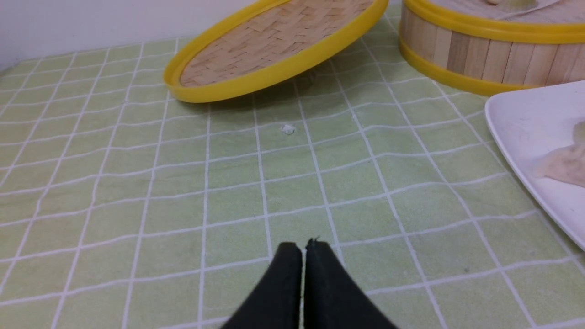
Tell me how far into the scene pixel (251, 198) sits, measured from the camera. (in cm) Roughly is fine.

34 cm

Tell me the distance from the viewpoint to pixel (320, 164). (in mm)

356 mm

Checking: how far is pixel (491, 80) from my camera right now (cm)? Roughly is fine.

40 cm

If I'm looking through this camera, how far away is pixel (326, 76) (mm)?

467 mm

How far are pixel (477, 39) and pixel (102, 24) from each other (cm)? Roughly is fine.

48 cm

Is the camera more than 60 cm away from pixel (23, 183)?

no

